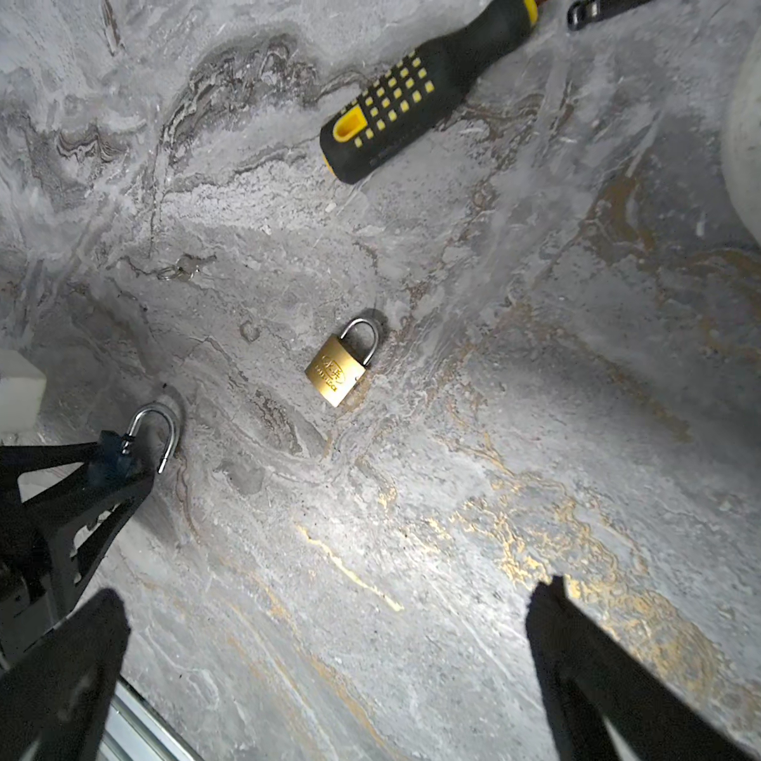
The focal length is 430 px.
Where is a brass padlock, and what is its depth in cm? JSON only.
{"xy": [333, 371], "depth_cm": 20.6}
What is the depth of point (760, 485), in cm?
14.1
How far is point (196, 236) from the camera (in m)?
0.26
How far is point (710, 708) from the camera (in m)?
0.15
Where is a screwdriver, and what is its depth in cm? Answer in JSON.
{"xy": [422, 88], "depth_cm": 17.0}
